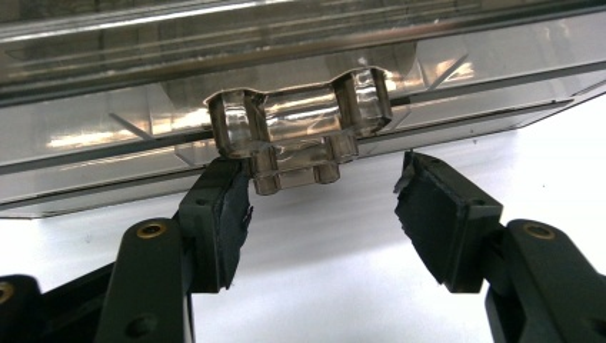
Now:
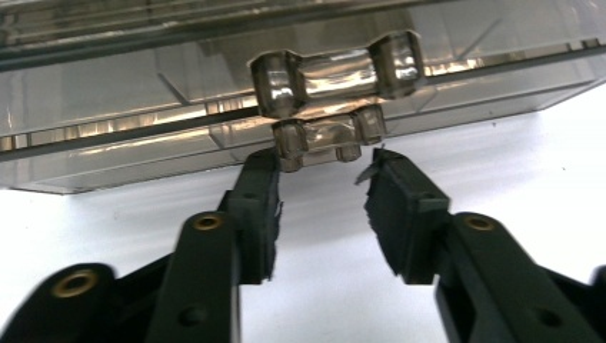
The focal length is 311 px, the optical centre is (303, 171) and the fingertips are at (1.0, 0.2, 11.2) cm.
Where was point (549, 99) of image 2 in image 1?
[528, 118]
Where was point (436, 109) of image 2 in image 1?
[412, 127]
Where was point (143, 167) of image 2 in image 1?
[113, 190]
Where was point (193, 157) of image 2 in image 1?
[166, 178]
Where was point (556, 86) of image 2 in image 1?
[533, 104]
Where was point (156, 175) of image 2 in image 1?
[129, 197]
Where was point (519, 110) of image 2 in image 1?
[498, 129]
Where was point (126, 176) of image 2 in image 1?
[97, 199]
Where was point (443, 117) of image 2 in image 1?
[421, 136]
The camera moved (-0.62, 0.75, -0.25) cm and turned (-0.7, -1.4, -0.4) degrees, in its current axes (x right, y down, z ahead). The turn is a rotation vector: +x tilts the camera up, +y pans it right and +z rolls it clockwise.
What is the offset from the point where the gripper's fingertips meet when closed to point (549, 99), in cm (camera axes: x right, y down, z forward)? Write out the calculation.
In image 1: (528, 118)
Lens distortion: small
Corrected for the turn = (528, 118) rotated by (0.7, 1.4, 0.4) degrees = (541, 115)
Disparity in y = 115 - 99 = 16 px
Pixels from centre = 115 - 171 = -56 px
Depth = (focal length * move down - pixels from centre * move ahead) / disparity = (311 * 0.75 - (-56) * (-0.25)) / 16 = (233.25 - 14) / 16 = 219.25 / 16 = 13.7 cm
Right of the camera ≈ 11.0 cm
Down from the camera ≈ -3.2 cm
Offset = (right, down, depth) - fingertips = (11.0, -3.2, 13.7) - (1.0, 0.2, 11.2) = (10.0, -3.4, 2.5) cm
Would the fingertips close on that exact spot? no
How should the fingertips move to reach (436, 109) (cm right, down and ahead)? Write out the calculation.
In image 1: (412, 127)
Lens distortion: small
Corrected for the turn = (412, 127) rotated by (0.7, 1.4, 0.4) degrees = (421, 124)
Disparity in x = 421 - 436 = -15 px
Pixels from centre = 421 - 303 = 118 px
Depth = (focal length * move right - pixels from centre * move ahead) / disparity = (311 * (-0.62) - 118 * (-0.25)) / (-15) = (-192.82 - (-29.5)) / (-15) = -163.32 / (-15) = 10.9 cm
Right of the camera = (x - centre x) * depth / focal length = (436 - 303) * 10.9 / 311 = 4.7 cm
Down from the camera = (y - centre y) * depth / focal length = (109 - 171) * 10.9 / 311 = -2.2 cm
Offset = (right, down, depth) - fingertips = (4.7, -2.2, 10.9) - (1.0, 0.2, 11.2) = (3.7, -2.4, -0.3) cm
Would the fingertips close on that exact spot? no
